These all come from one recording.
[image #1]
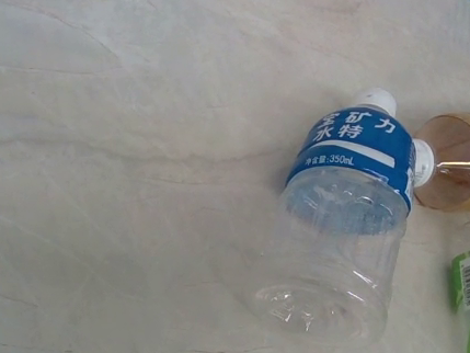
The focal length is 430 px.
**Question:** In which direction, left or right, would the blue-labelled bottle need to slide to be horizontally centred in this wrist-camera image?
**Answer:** left

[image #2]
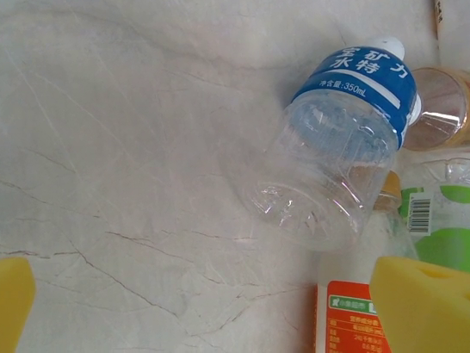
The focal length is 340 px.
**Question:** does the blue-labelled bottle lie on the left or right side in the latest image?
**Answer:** right

